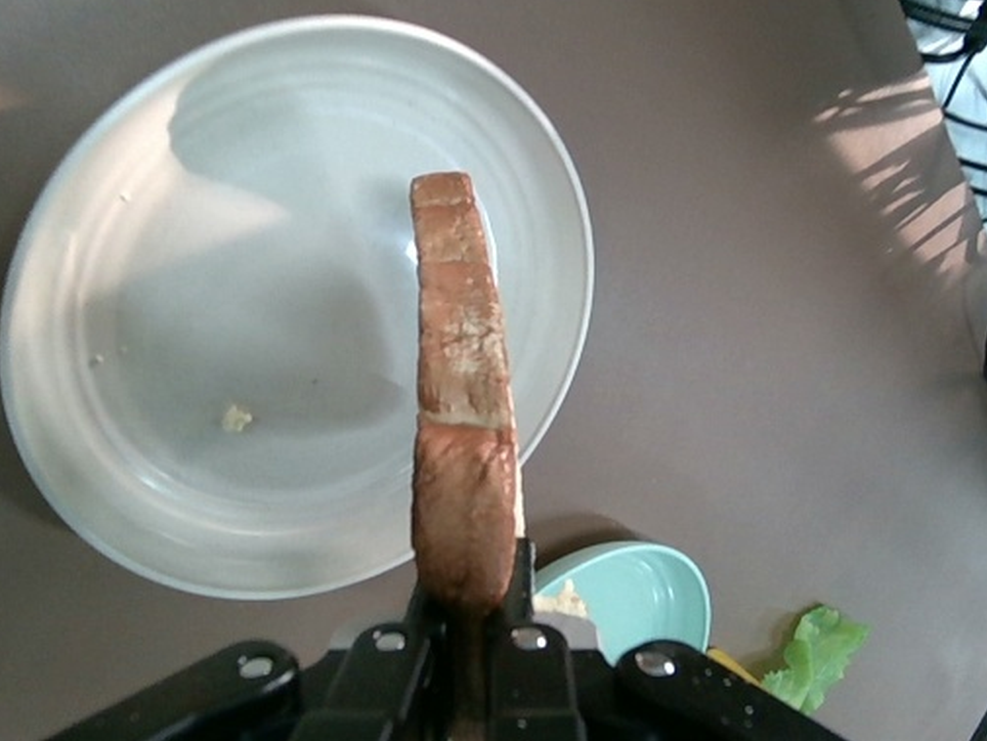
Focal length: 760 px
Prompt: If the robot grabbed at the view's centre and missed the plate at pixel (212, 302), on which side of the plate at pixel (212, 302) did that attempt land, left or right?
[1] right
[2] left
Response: 1

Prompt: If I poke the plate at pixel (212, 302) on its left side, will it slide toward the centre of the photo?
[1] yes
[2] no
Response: 1

